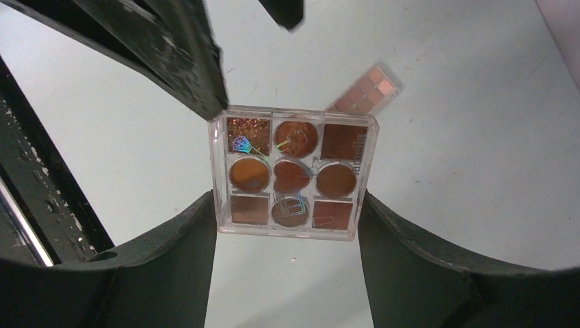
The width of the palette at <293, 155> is 6.9 cm.
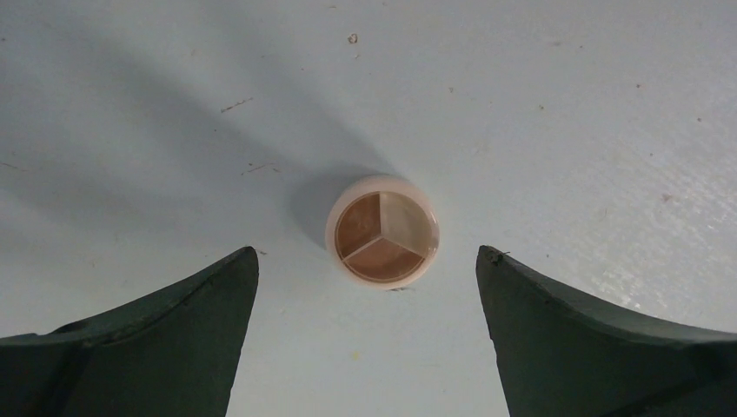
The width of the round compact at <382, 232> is 4.8 cm.
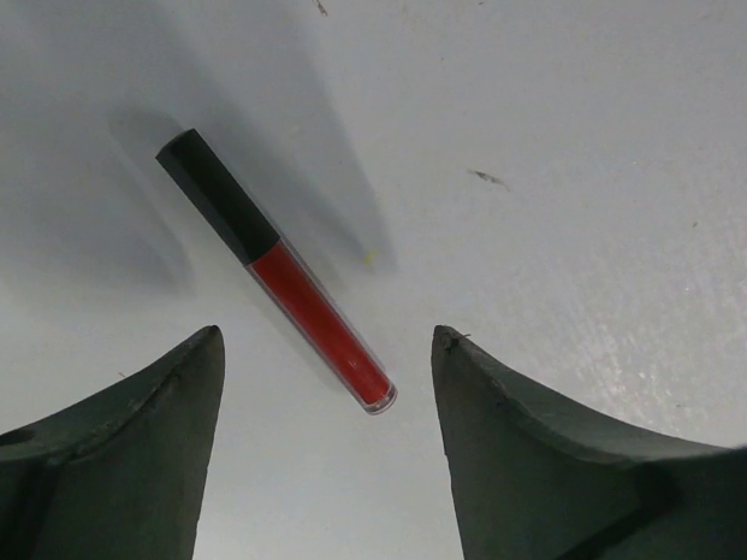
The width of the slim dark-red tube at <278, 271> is 1.2 cm.
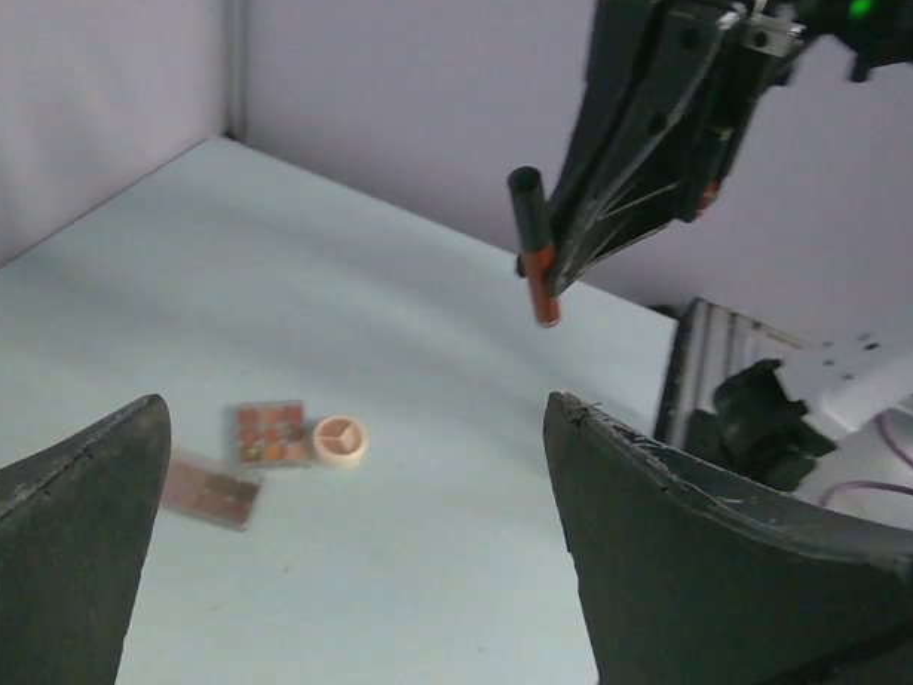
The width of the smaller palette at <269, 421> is 6.1 cm.
